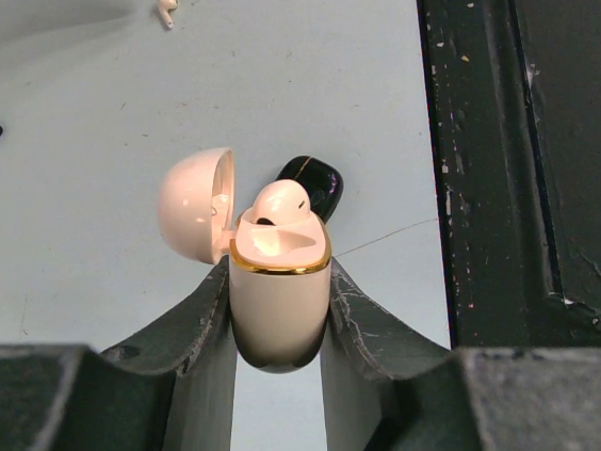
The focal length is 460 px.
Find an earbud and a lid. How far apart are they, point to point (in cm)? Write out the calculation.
Earbud: pixel (282, 199), depth ~ 11.9 cm
Lid: pixel (195, 214), depth ~ 9.1 cm
Difference in the image plane ~ 1.7 cm
Depth difference = 11.9 - 9.1 = 2.8 cm
Straight-line distance = sqrt(difference in the image plane**2 + depth difference**2) = sqrt(1.7**2 + 2.8**2) = 3.3 cm
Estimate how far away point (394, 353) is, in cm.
7.4
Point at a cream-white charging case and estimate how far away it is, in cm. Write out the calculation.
Position in the image: (279, 255)
Edges: (192, 155), (319, 345)
Size in the image = sqrt((319 - 192)**2 + (345 - 155)**2) = 229 px
Physical size ~ 5.1 cm
Depth = focal length * physical size / size in the image = 460 * 5.1 / 229 = 10.2 cm
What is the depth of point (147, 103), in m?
0.377
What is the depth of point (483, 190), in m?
0.295
